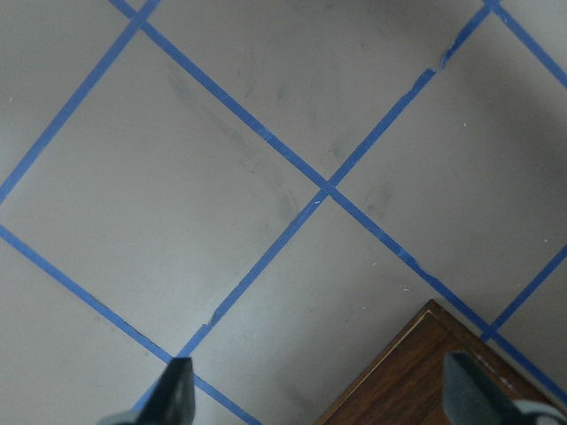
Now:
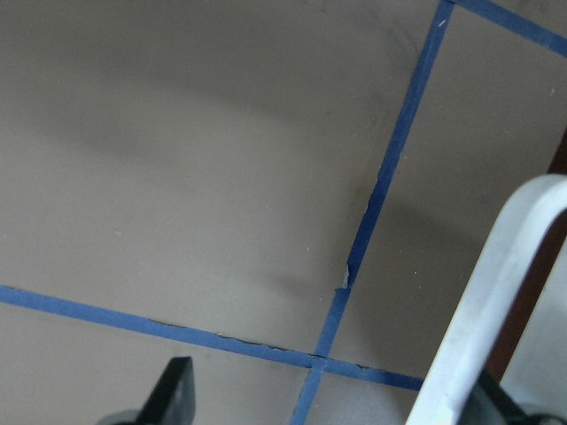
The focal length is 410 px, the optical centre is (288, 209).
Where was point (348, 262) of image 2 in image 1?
[215, 311]
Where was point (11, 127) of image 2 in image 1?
[65, 166]
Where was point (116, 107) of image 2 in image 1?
[122, 177]
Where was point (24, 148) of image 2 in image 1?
[66, 178]
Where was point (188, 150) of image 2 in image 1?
[149, 213]
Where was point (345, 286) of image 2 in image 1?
[208, 325]
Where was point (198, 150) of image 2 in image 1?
[155, 215]
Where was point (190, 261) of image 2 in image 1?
[125, 272]
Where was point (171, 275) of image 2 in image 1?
[111, 275]
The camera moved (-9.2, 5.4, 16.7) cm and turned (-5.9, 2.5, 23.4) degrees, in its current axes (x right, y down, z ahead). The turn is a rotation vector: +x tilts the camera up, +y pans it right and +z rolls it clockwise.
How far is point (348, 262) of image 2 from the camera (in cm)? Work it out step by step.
Same point in image 1: (215, 311)
Lens distortion: small
Corrected for the turn = (215, 311) rotated by (5.9, -2.5, -23.4) degrees = (236, 292)
Disparity in x = 236 - 348 = -112 px
Pixels from centre = 236 - 288 = -52 px
Depth = (focal length × move right - pixels from centre × move ahead) / disparity = (410 × (-9.2) - (-52) × 16.7) / (-112) = (-3772 - (-868.4)) / (-112) = -2903.6 / (-112) = 25.9 cm
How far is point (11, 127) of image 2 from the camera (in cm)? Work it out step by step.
Same point in image 1: (65, 166)
Lens distortion: small
Corrected for the turn = (65, 166) rotated by (5.9, -2.5, -23.4) degrees = (33, 222)
Disparity in y = 222 - 127 = 95 px
Pixels from centre = 222 - 209 = 13 px
Depth = (focal length × move down - pixels from centre × move ahead) / disparity = (410 × 5.4 - 13 × 16.7) / 95 = (2214 - 217.1) / 95 = 1996.9 / 95 = 21.0 cm
